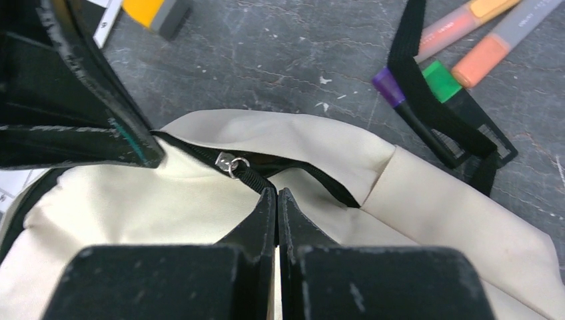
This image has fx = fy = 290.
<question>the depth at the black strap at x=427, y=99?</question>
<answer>242 millimeters.</answer>
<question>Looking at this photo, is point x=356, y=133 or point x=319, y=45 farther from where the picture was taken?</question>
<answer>Point x=319, y=45.</answer>
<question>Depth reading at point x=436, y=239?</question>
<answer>213 millimeters.</answer>
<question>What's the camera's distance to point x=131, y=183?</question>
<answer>191 millimeters.</answer>
